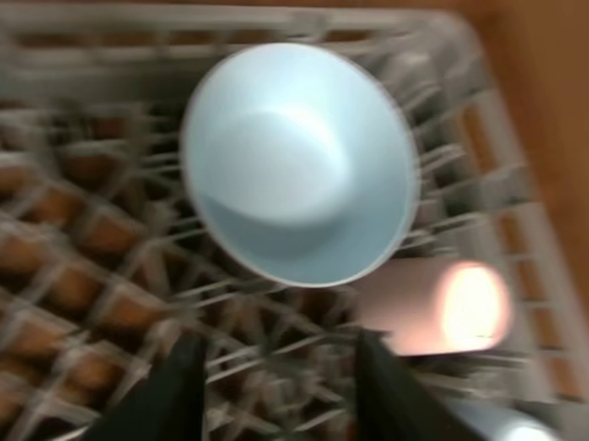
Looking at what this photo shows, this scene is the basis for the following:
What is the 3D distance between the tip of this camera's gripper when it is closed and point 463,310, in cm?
18.8

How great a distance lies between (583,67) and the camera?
48.1cm

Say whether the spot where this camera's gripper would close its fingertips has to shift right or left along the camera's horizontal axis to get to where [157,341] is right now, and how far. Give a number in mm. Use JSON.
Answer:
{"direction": "left", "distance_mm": 87}

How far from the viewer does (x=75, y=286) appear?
248 mm

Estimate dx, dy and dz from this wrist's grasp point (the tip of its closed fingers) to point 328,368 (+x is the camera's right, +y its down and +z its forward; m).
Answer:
(0.028, 0.077, 0.207)

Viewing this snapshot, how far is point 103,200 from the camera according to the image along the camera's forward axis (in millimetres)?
263

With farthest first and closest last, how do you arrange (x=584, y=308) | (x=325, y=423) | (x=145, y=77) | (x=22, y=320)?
1. (x=584, y=308)
2. (x=325, y=423)
3. (x=145, y=77)
4. (x=22, y=320)

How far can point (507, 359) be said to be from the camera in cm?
34.8

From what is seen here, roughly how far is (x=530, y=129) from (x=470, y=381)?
326 millimetres

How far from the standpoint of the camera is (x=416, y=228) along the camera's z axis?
361 millimetres

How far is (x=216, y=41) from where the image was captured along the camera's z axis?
10.10 inches

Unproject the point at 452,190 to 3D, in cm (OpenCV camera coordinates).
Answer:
(14.3, -2.7, 36.4)

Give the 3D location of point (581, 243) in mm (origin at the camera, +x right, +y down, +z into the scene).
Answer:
(350, 28, 493)

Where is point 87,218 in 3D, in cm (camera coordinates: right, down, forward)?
(-13.6, -0.1, 25.8)

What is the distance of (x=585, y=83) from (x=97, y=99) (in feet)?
1.76

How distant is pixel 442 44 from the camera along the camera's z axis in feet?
1.10

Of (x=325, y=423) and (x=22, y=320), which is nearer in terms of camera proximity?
(x=22, y=320)

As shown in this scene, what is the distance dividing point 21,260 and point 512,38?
0.60m

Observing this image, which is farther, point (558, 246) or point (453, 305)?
point (558, 246)

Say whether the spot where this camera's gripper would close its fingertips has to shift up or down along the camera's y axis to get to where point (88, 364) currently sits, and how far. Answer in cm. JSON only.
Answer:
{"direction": "down", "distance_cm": 5.5}

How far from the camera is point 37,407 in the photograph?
22.1 cm

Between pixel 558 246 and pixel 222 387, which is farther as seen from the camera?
pixel 558 246

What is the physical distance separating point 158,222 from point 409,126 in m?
0.25

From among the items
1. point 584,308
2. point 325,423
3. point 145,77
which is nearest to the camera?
point 145,77

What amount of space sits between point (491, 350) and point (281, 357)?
0.655ft

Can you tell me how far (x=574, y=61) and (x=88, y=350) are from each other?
59.4 centimetres

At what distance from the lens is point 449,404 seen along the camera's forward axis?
10.85 inches
